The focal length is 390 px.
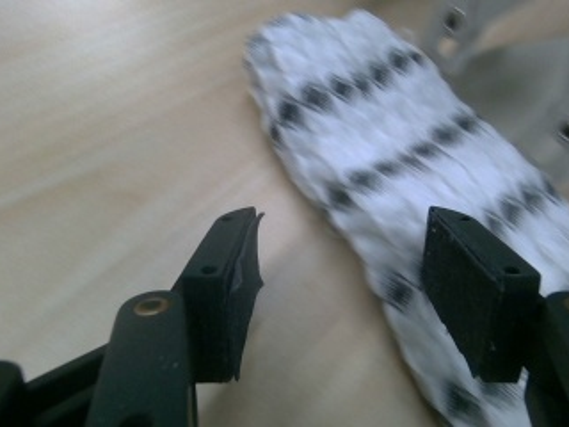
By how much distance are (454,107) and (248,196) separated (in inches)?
3.82

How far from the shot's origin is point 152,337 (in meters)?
0.061

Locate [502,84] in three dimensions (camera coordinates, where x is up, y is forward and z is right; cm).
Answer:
(6.5, 18.8, 11.0)

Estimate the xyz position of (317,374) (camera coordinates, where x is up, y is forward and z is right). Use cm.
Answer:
(-4.9, 11.6, 1.0)

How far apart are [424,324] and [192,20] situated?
161 mm

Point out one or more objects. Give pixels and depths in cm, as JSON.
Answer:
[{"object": "sock", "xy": [424, 152], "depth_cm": 14.2}]

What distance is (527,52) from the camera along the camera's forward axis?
7.99 inches

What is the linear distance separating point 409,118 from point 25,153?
142mm

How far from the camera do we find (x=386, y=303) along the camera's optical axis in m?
0.107

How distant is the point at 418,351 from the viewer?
3.87 inches

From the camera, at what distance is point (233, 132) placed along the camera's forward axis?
0.501 ft

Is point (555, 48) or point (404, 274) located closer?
point (404, 274)

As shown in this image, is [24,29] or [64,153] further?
[24,29]

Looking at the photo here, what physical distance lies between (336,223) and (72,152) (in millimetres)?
96

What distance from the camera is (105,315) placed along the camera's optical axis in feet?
0.383

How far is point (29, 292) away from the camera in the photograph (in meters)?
0.117

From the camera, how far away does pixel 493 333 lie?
7.1 cm
